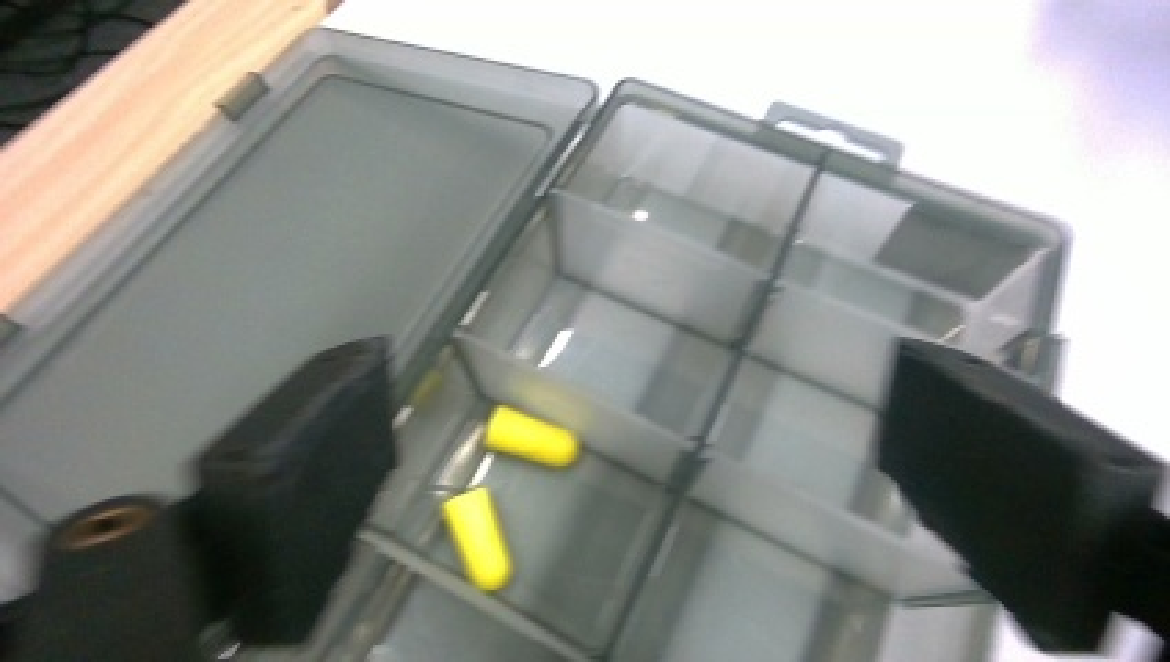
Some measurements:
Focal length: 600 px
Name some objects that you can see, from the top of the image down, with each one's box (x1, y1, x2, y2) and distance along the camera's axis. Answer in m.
- gray plastic compartment box: [0, 30, 1068, 662]; 0.189 m
- yellow foam earplug: [483, 405, 579, 469]; 0.165 m
- yellow foam earplug: [442, 488, 513, 590]; 0.155 m

